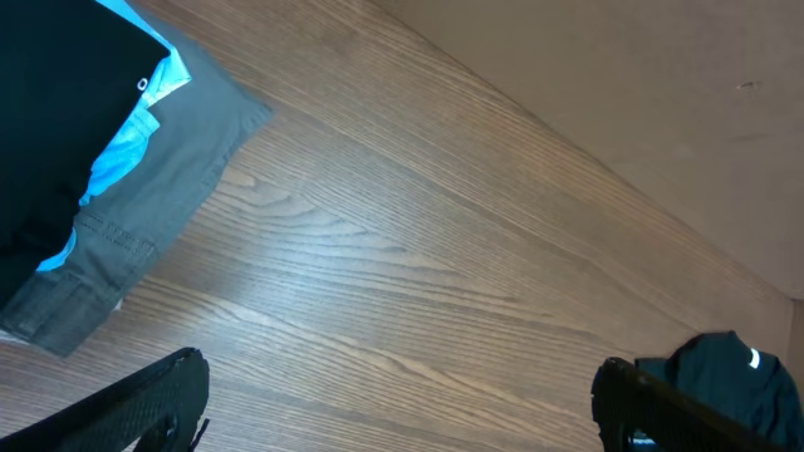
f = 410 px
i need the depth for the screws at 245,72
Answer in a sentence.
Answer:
I can't find the screws in this picture.
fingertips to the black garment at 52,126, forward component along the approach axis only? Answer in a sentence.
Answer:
Along the tool axis, the black garment at 52,126 sits beyond the tool tip by 18.2 cm.
